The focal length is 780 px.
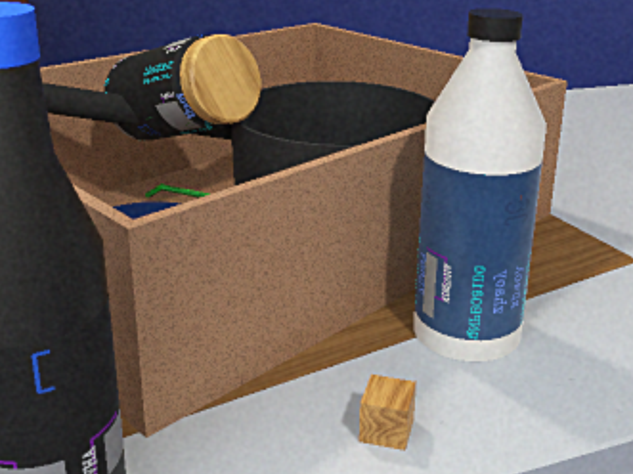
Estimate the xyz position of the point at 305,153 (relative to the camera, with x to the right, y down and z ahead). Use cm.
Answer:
(-0.7, -5.9, 54.1)

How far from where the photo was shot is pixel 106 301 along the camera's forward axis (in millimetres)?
321

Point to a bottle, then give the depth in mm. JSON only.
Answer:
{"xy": [25, 314], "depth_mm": 290}

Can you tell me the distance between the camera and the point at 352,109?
692mm

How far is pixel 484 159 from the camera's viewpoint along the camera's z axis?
420 mm

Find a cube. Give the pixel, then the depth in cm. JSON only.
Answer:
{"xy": [387, 411], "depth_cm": 40.5}

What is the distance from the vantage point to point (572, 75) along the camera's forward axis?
272.3 centimetres

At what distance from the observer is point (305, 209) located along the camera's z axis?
1.467 feet

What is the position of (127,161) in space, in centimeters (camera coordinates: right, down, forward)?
(-16.7, -6.9, 70.2)

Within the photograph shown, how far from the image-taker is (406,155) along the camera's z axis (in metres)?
0.497

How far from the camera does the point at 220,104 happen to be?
1.782 ft

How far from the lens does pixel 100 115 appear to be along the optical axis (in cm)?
58.0

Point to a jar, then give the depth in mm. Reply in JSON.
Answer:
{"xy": [186, 86], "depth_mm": 532}

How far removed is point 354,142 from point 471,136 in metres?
0.294

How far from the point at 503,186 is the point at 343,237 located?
106mm
